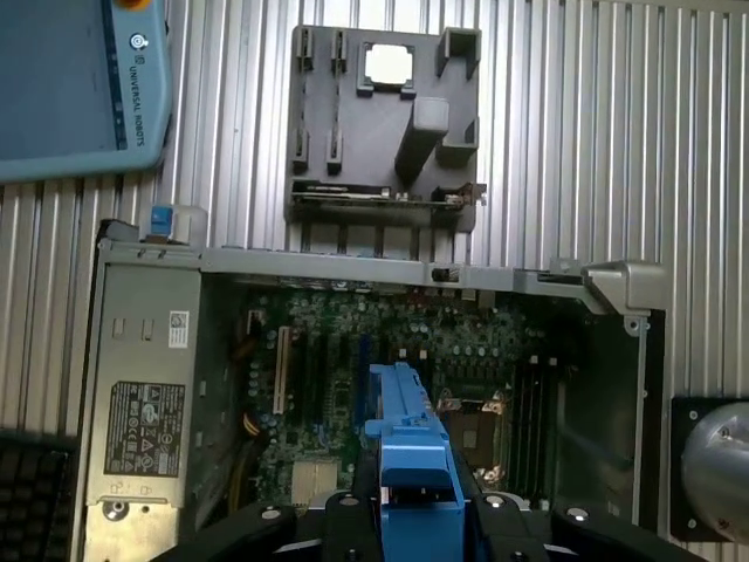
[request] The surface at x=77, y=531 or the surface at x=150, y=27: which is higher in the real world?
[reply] The surface at x=77, y=531
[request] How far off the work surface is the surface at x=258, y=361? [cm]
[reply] About 2.2 cm
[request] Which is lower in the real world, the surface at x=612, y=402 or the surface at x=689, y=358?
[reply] The surface at x=689, y=358
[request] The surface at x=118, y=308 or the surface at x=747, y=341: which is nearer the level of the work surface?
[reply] The surface at x=747, y=341
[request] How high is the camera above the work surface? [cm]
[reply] About 49.5 cm
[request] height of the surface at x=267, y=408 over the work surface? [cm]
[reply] About 2.1 cm
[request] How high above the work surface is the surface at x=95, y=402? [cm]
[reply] About 16.3 cm
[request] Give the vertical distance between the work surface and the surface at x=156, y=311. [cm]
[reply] About 16.5 cm
